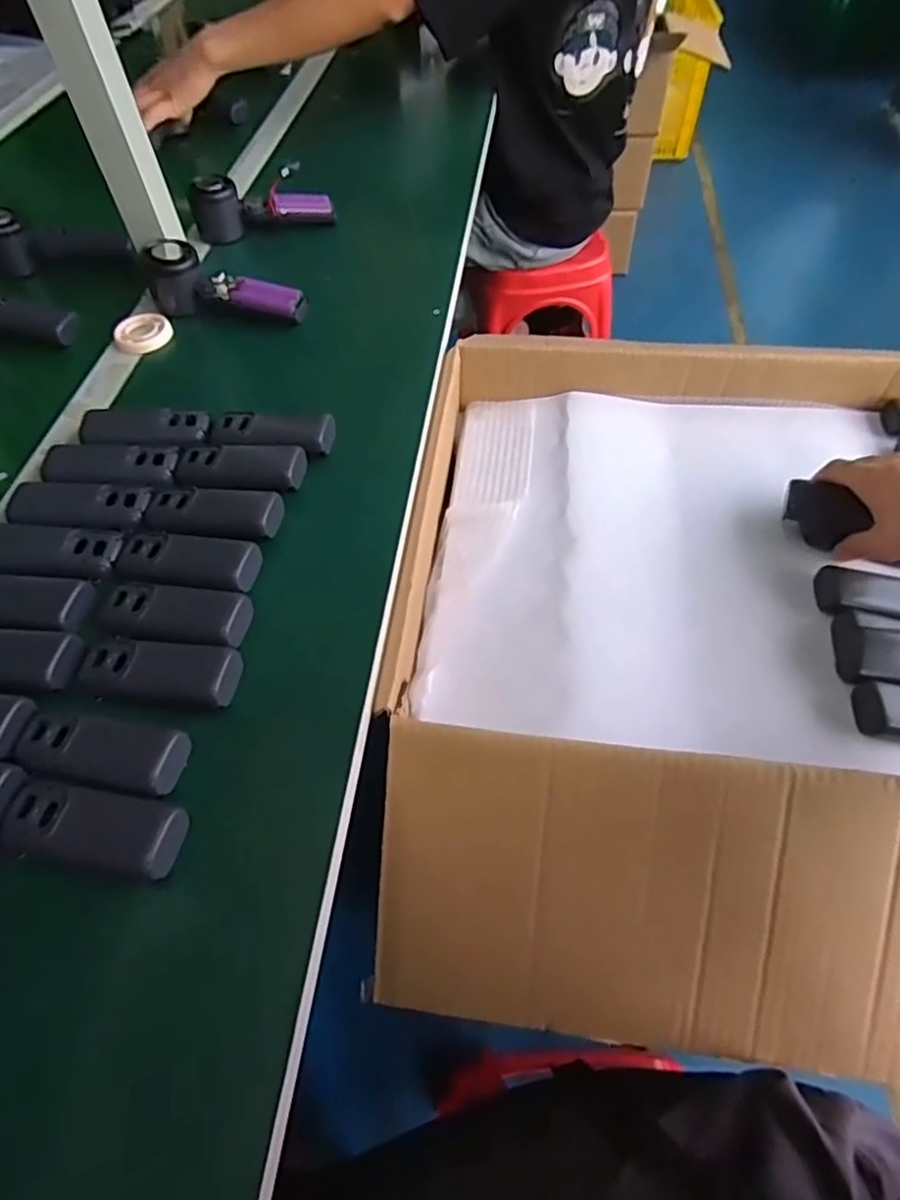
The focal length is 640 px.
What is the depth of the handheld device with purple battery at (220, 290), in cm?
65.3
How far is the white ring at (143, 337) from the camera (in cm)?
65.4
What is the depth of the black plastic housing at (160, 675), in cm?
42.5
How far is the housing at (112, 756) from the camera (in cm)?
39.1
